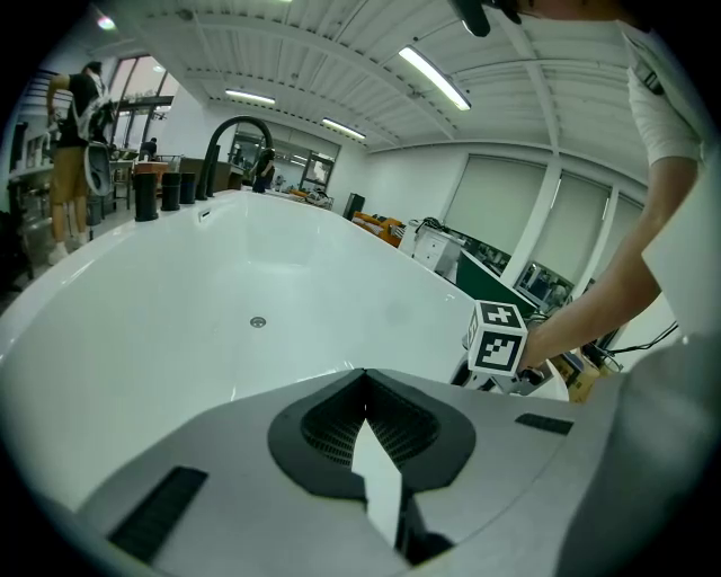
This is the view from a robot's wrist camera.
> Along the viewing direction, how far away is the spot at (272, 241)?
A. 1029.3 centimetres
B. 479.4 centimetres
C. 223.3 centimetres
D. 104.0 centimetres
D
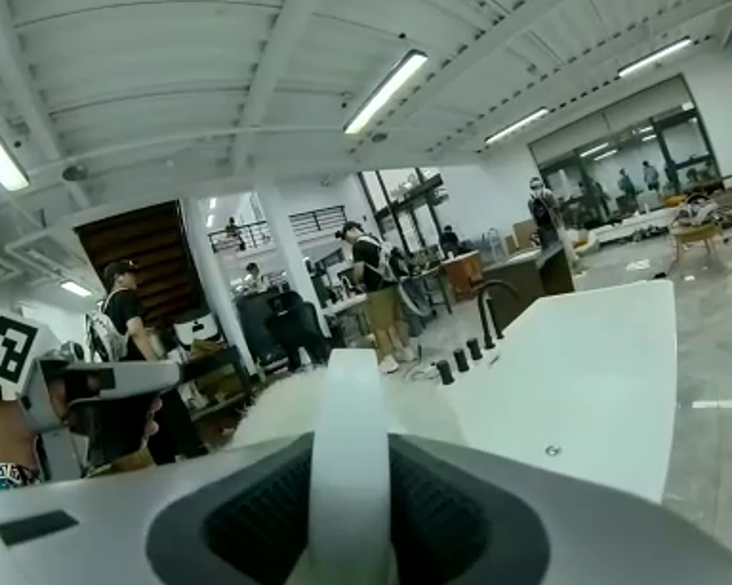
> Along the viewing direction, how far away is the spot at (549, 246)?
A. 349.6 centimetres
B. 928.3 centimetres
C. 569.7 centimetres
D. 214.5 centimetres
D
